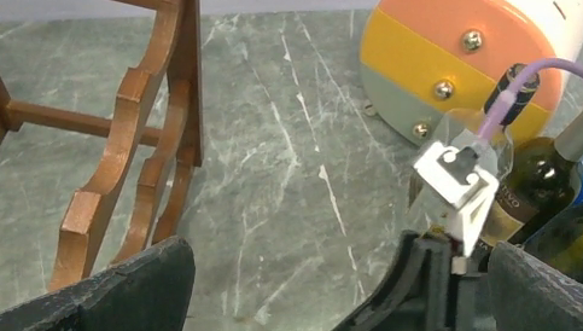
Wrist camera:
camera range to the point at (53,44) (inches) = 27.9
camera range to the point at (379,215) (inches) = 24.8
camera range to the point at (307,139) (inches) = 26.6
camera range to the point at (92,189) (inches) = 12.7
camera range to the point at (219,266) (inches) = 22.5
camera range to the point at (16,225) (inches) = 22.6
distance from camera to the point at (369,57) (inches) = 24.2
